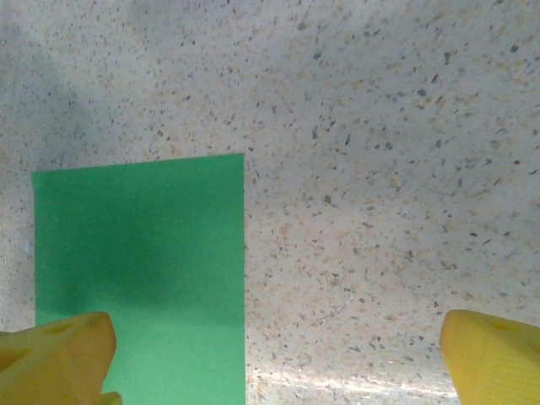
<question>camera to the sheet at (138, 270) distance pls
A) 32 centimetres
B) 9 centimetres
C) 13 centimetres
D) 21 centimetres</question>
<answer>D) 21 centimetres</answer>
<question>Give the lateral move that would center the gripper on the sheet at (138, 270).
A) left: 9 centimetres
B) right: 9 centimetres</question>
<answer>A) left: 9 centimetres</answer>
